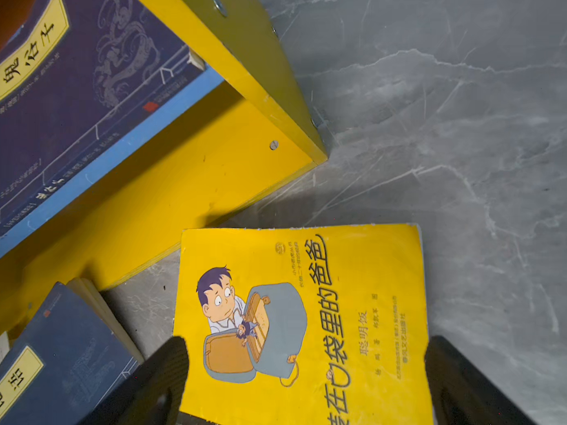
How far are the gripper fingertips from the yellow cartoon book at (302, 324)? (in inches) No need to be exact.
It's 4in.
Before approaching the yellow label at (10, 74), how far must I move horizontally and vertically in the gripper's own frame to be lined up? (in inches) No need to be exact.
Move the gripper 8in left and 3in up.
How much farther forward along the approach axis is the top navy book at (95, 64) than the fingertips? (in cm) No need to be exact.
The top navy book at (95, 64): 11cm.
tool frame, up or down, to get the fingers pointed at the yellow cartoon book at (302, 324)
It's down.
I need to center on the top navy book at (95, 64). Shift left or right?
Left, I think.
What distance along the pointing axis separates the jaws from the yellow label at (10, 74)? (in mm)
The yellow label at (10, 74): 146mm.
